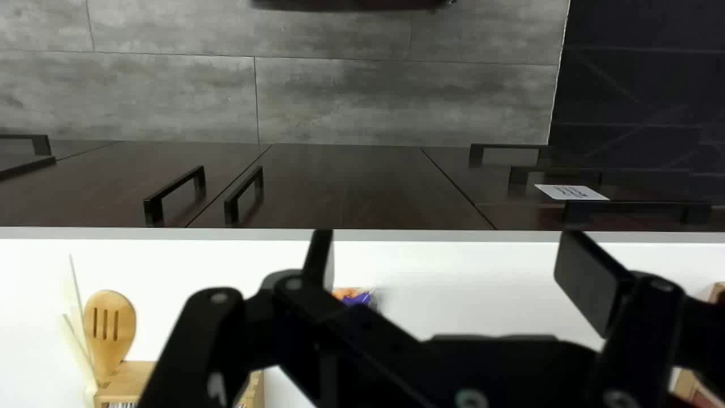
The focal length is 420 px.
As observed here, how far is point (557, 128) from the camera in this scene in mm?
1341

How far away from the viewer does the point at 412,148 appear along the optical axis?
1.197 m

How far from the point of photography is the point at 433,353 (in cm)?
8.3

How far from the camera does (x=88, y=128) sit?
4.079 ft

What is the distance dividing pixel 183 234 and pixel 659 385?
493 millimetres

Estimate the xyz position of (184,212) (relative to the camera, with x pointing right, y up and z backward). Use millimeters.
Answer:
(-263, -10, -608)

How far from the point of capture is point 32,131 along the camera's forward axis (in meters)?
1.237

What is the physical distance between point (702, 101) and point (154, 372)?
172.1 cm

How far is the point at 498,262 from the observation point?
1.658 ft

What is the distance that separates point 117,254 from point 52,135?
1041 millimetres

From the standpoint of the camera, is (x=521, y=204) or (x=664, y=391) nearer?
(x=664, y=391)

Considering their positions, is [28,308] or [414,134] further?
[414,134]

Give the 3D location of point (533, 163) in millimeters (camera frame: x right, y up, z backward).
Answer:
(432, 107, -1065)

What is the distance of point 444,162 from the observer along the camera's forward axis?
1.026 metres

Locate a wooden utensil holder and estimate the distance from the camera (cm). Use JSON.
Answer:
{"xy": [127, 377], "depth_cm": 49.1}

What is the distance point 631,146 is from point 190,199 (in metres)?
1.368

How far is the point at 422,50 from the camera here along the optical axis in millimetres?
1234

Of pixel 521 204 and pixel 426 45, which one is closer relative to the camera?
pixel 521 204
